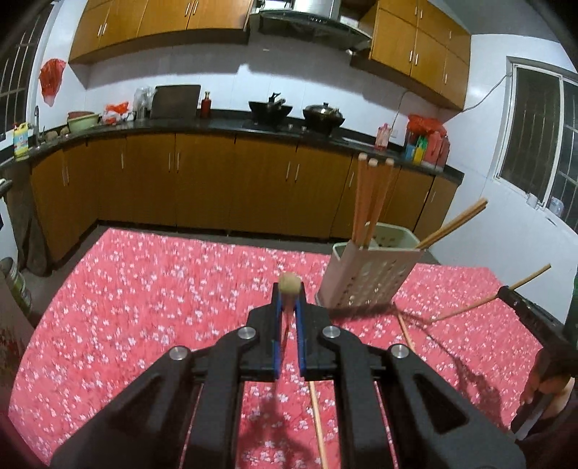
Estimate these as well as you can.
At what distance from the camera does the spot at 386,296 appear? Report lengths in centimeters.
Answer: around 33.7 cm
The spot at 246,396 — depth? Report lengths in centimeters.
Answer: around 20.4 cm
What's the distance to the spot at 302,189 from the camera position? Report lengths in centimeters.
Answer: around 145.2 cm
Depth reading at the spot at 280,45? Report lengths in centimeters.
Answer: around 132.8 cm
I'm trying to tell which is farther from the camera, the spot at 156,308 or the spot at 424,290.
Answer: the spot at 424,290
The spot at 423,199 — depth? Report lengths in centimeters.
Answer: around 161.1 cm
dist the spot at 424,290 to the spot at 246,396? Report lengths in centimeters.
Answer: around 43.5 cm
